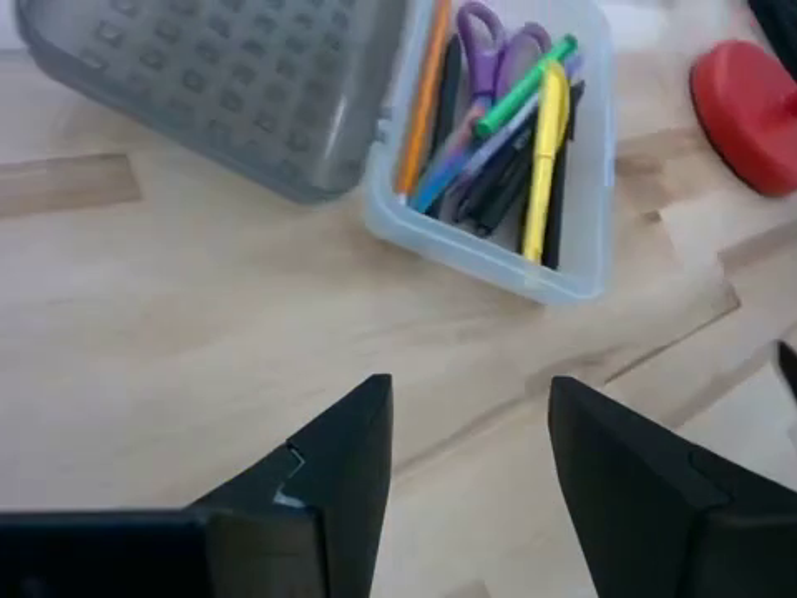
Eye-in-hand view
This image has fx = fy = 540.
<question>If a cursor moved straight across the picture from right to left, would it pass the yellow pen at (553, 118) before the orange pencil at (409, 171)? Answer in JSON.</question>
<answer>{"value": "yes"}</answer>
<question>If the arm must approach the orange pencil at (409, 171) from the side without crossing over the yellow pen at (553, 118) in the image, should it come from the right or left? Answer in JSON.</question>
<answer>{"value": "left"}</answer>
